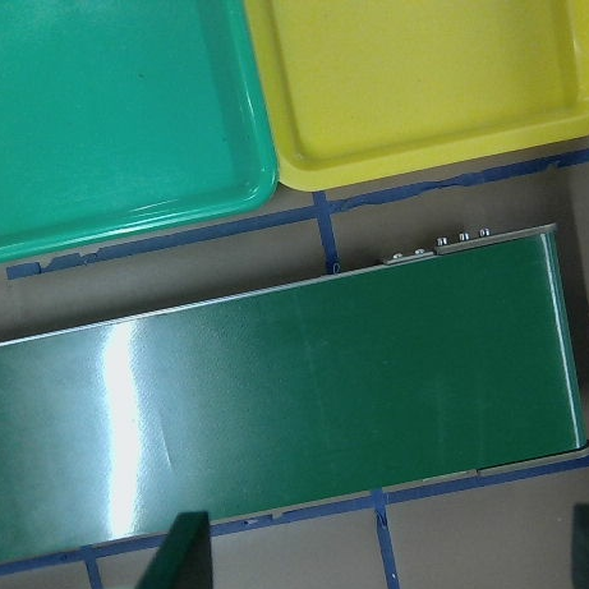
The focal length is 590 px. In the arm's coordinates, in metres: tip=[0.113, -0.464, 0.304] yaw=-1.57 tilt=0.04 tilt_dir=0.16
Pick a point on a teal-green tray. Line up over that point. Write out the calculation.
Teal-green tray: pixel (101, 120)
Where the gripper would land: (365, 367)
Error right in the picture ≈ -0.190 m
Error up in the picture ≈ 0.178 m
Picture right, in the arm's axes = (cos(yaw), sin(yaw)) = (cos(-1.57), sin(-1.57)) = (0.001, -1.000)
Picture up, in the arm's axes = (-sin(yaw), cos(yaw)) = (1.000, 0.001)
Move = error right × picture right + error up × picture up = -0.190 × (0.001, -1.000) + 0.178 × (1.000, 0.001) = (0.178, 0.190) m
Goal = tip + move = (0.113, -0.464) + (0.178, 0.190) = (0.291, -0.274) m
Length of the move = √(0.178² + 0.190²) = 0.260 m
Lined up already (within 0.02 m)? 0.260 ≥ 0.02, so no
